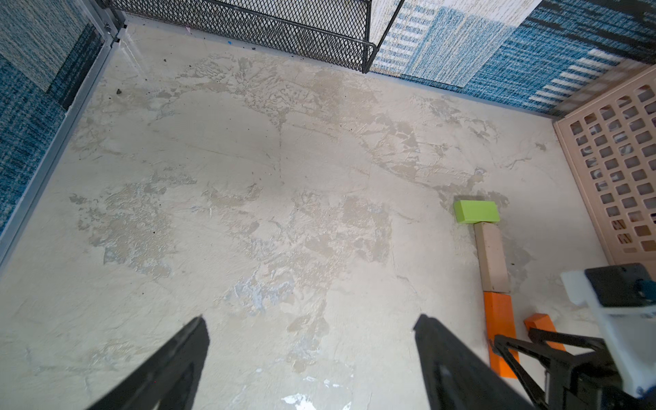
Compared with the surface at <301, 131>, is the surface at <274, 267> farther from the camera?
Answer:
No
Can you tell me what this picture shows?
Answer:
A worn, pale surface seen from above, with a row of coloured blocks on the right, a black mesh basket at the top, a tan perforated basket at the right edge, blue patterned fabric around it, and parts of robot grippers in view.
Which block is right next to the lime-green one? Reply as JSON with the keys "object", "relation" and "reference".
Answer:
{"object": "tan block", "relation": "next to", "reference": "lime-green block"}
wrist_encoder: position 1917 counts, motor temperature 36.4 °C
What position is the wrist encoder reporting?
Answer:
The wrist encoder reports a position of 1917 counts.
Distance from camera: which is greater, the surface at <109, 299> or the orange block at <500, 326>?
Answer:
The orange block at <500, 326>
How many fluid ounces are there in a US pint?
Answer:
16 fluid ounces
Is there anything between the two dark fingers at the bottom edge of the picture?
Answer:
No, the two dark fingers are open with nothing held between them.
